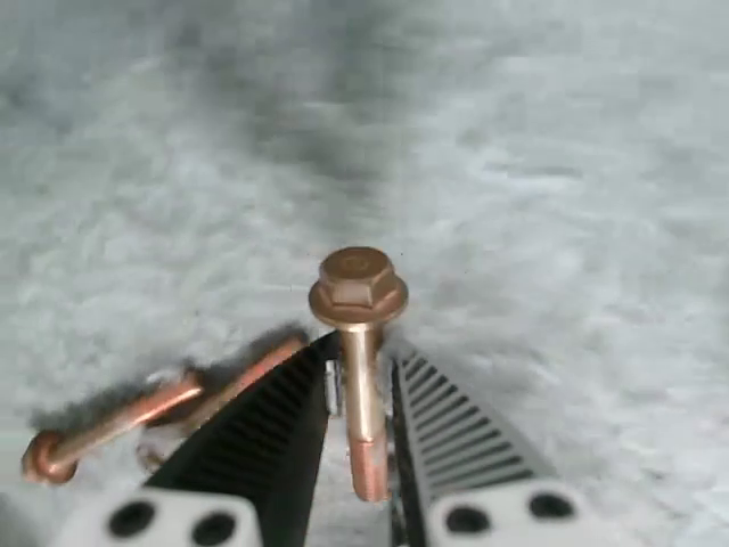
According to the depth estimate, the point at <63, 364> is 0.177 m from the camera.
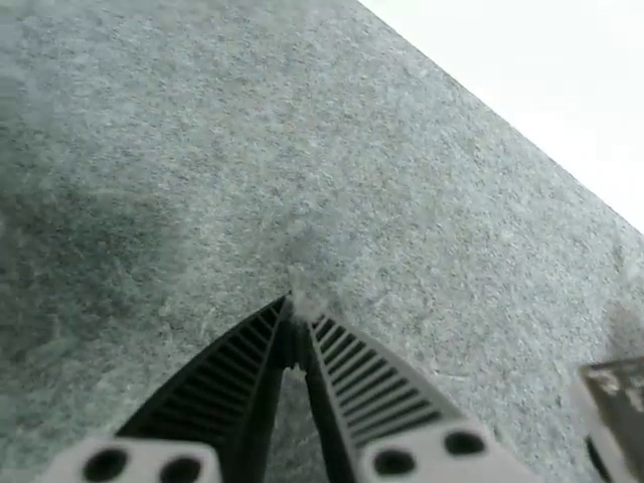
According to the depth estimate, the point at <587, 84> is 0.334 m from the camera.
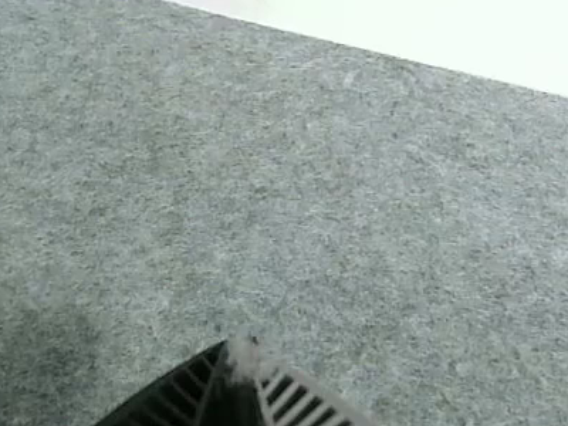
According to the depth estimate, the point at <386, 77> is 0.348 m from the camera.
